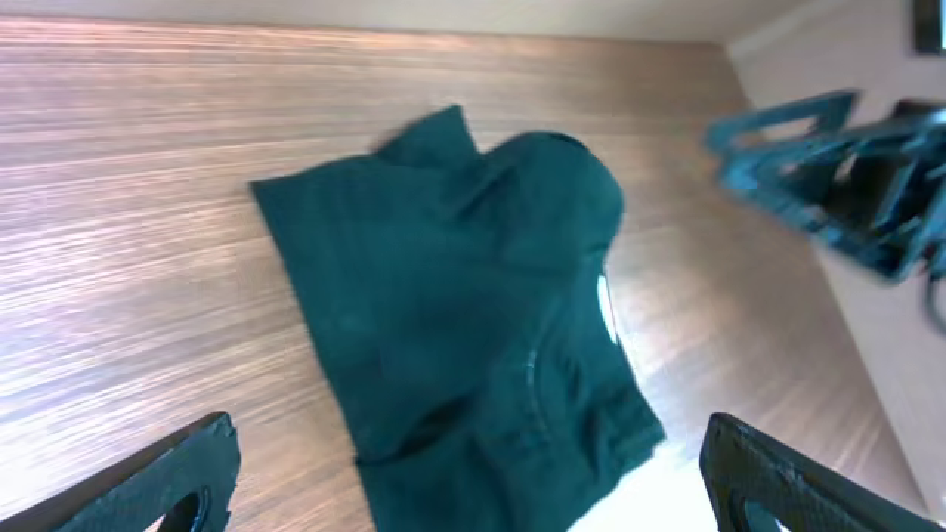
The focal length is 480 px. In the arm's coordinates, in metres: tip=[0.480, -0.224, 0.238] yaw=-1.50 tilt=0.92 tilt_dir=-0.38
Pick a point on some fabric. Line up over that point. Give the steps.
Fabric: at (445, 241)
Going straight down, the gripper lands at: (276, 435)
Error right in the picture: about 0.096 m
Error up in the picture: about 0.139 m
Picture right, in the arm's axes = (cos(yaw), sin(yaw)) = (cos(-1.50), sin(-1.50)) = (0.071, -0.997)
Picture up, in the arm's axes = (-sin(yaw), cos(yaw)) = (0.997, 0.071)
Move = error right * picture right + error up * picture up = 0.096 * (0.071, -0.997) + 0.139 * (0.997, 0.071) = (0.145, -0.086) m
Goal = tip + move = (0.480, -0.224) + (0.145, -0.086) = (0.625, -0.310) m
Distance to move = sqrt(0.145^2 + (-0.086)^2) = 0.169 m
Lined up before moving (within 0.02 m)? 0.169 >= 0.02, so no
